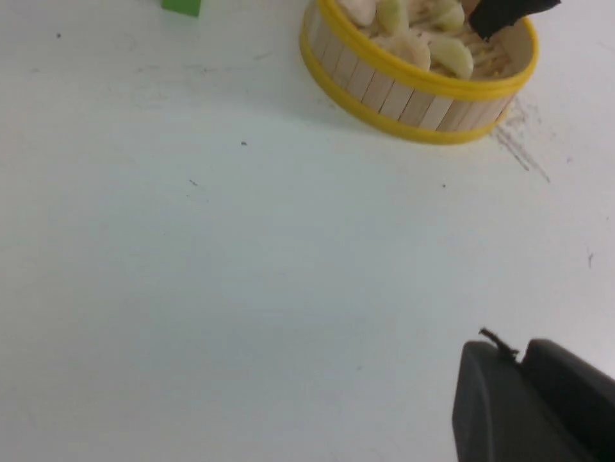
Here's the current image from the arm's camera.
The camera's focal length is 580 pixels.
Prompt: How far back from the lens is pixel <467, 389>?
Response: 11.1 cm

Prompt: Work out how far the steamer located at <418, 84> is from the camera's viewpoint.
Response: 48.8 cm

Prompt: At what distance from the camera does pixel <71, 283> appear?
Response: 35.7 cm

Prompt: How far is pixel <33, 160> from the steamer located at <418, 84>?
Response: 30.5 cm

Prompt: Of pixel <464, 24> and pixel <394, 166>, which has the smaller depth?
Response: pixel <394, 166>

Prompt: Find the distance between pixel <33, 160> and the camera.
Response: 40.3 cm

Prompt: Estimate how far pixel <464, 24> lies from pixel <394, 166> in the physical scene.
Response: 20.6 cm

